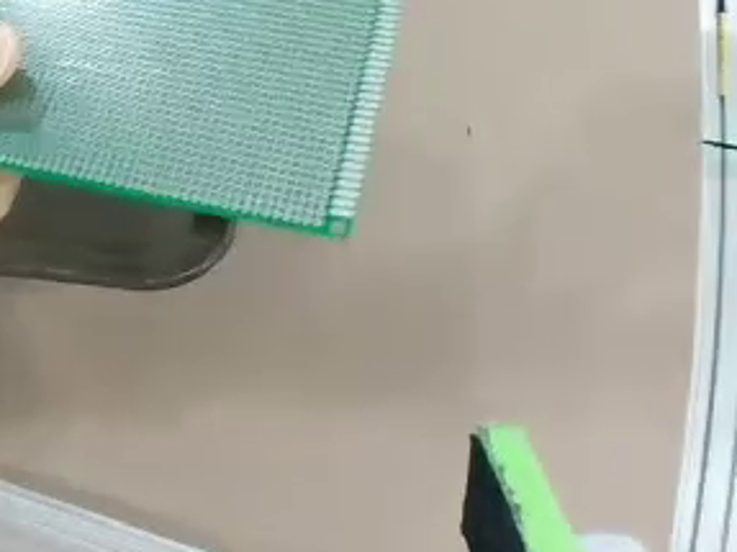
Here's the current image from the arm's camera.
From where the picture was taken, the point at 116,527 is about 43.0 centimeters away.
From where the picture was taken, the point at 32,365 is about 55.3 centimeters away.
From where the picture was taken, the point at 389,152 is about 65.1 centimeters away.
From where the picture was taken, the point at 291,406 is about 56.9 centimeters away.
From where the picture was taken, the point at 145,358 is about 56.6 centimeters away.
